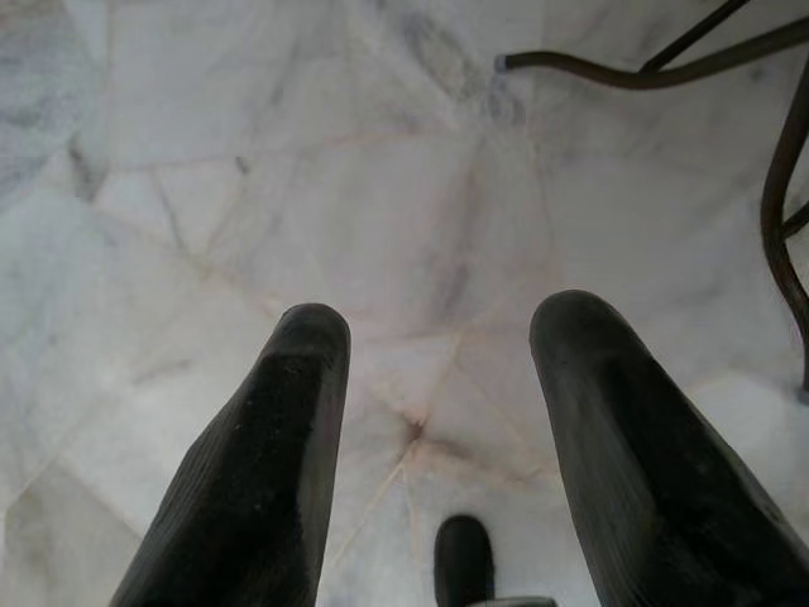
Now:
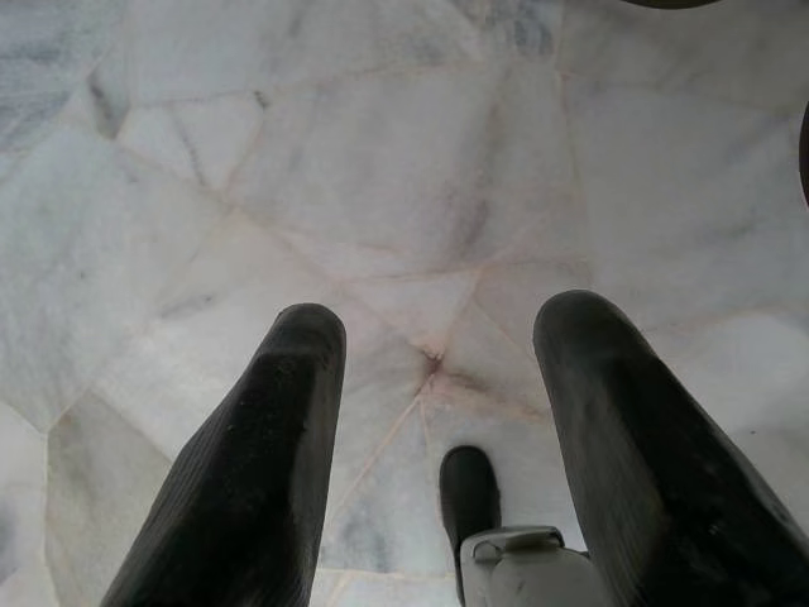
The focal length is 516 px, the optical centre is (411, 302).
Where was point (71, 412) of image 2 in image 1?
[32, 488]
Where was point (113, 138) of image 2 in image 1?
[91, 201]
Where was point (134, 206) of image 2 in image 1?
[110, 270]
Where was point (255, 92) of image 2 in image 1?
[237, 158]
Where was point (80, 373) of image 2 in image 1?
[45, 445]
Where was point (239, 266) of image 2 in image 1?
[217, 331]
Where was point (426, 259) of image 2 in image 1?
[407, 324]
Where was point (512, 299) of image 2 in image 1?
[493, 362]
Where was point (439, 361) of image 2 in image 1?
[421, 427]
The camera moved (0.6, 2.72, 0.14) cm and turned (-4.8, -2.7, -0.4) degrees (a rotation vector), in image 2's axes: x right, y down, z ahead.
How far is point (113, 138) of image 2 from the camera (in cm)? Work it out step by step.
In image 1: (91, 201)
Lens distortion: small
Without the rotation = (91, 201) rotated by (4.8, 2.7, 0.4) degrees = (119, 157)
Disparity in y = 157 - 138 = 19 px
Pixels from centre = 157 - 302 = -145 px
Depth = (focal length * move down - pixels from centre * move ahead) / disparity = (516 * 2.72 - (-145) * 0.14) / 19 = (1403.52 - (-20.3)) / 19 = 1423.82 / 19 = 74.9 cm
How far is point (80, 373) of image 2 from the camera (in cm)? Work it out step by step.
In image 1: (45, 445)
Lens distortion: small
Without the rotation = (45, 445) rotated by (4.8, 2.7, 0.4) degrees = (86, 393)
Disparity in y = 393 - 373 = 20 px
Pixels from centre = 393 - 302 = 91 px
Depth = (focal length * move down - pixels from centre * move ahead) / disparity = (516 * 2.72 - 91 * 0.14) / 20 = (1403.52 - 12.74) / 20 = 1390.78 / 20 = 69.5 cm
